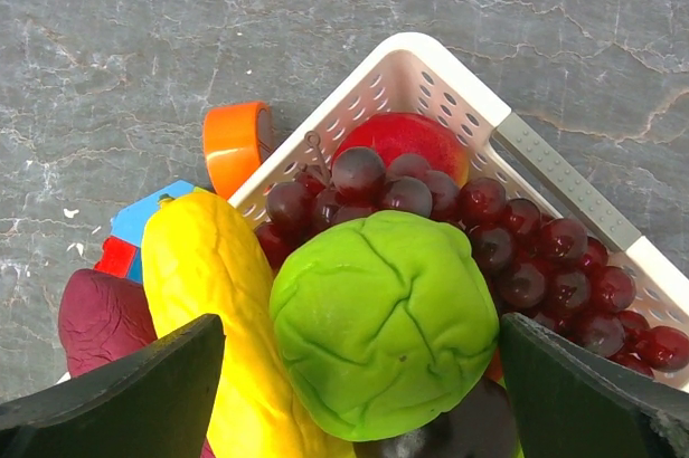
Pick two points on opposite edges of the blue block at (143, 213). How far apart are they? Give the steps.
Physical size: about 4.5 cm
Endpoints: (120, 238), (171, 184)
Size in the image = sqrt((171 - 120)^2 + (238 - 184)^2) = 74 px
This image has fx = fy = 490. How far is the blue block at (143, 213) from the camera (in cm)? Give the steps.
Depth = focal length * physical size / size in the image = 490 * 4.5 / 74 = 29.8 cm
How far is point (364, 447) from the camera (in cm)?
18.1
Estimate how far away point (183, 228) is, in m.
0.175
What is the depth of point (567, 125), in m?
0.294
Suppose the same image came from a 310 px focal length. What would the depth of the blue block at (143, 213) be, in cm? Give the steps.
Depth = focal length * physical size / size in the image = 310 * 4.5 / 74 = 18.9 cm
